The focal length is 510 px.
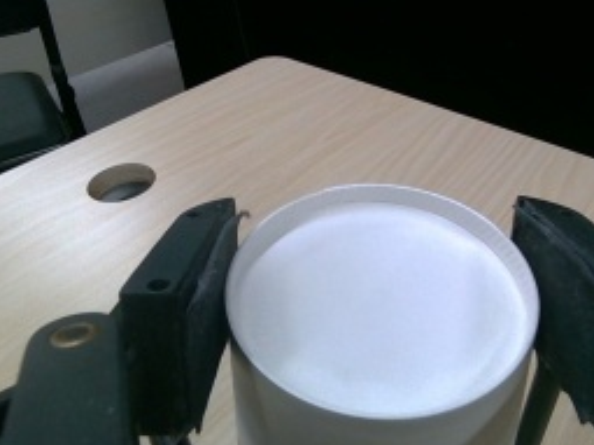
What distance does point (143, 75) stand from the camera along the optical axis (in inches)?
62.12

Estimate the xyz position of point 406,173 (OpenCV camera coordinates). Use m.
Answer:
(0.083, -0.037, 0.376)

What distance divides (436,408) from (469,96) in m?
1.08

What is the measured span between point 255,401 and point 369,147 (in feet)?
1.13

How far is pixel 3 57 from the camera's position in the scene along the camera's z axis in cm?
129.1

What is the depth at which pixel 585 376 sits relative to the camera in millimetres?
76

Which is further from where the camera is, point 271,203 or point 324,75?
point 324,75

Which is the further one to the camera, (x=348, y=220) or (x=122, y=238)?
(x=122, y=238)

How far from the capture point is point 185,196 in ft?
1.20

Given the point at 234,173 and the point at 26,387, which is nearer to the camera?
the point at 26,387

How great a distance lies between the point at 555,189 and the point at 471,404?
32.9 cm

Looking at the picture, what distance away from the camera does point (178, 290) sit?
0.233ft

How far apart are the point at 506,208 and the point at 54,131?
2.725 feet

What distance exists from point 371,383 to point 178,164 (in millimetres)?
348

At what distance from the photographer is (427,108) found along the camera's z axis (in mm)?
452

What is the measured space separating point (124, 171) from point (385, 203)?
327 mm

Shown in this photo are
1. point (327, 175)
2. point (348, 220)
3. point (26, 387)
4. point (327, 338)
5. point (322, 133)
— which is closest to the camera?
point (26, 387)

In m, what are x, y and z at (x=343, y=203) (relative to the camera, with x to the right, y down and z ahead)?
(0.010, -0.004, 0.110)

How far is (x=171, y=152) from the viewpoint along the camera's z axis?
1.356 feet

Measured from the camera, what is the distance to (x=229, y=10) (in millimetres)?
1366

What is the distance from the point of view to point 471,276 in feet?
0.29

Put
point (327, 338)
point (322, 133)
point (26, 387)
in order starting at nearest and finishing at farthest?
1. point (26, 387)
2. point (327, 338)
3. point (322, 133)

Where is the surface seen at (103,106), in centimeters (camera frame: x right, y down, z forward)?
(-54.7, -33.2, 144.6)
